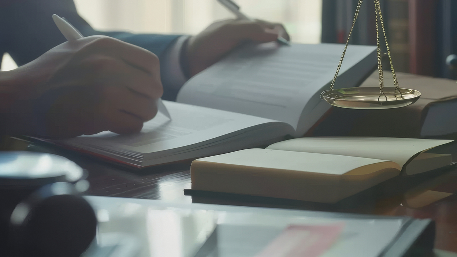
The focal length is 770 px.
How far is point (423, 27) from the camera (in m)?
0.697
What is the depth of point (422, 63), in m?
0.714
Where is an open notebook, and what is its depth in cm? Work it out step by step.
Position in the image: (237, 105)
Endpoints: (60, 144), (375, 51)
Span in pixels = sqrt((375 - 60)**2 + (144 - 51)**2) = 328 px
Real span ~ 23.0 cm
Distance = focal length * real span / span in pixels = 770 * 23.0 / 328 = 54.0 cm
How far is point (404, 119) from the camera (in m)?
0.496
